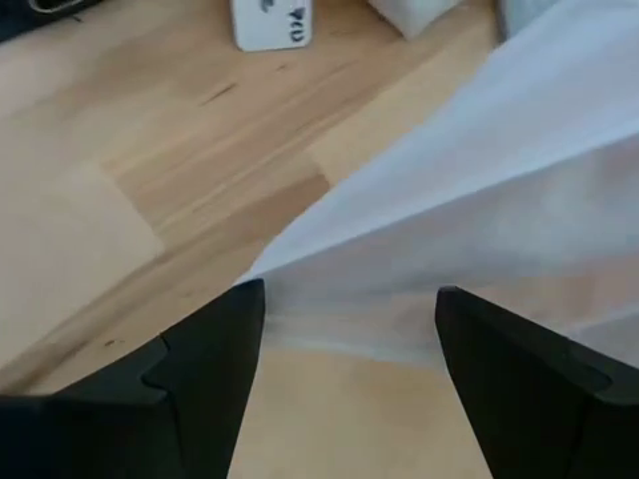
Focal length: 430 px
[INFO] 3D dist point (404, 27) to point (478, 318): 0.190 m
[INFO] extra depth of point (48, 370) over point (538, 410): 0.071 m
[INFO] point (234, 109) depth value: 0.186 m
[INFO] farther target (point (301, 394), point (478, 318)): point (301, 394)
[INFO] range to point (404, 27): 0.226 m
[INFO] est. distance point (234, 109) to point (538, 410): 0.161 m
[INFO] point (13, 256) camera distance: 0.141 m
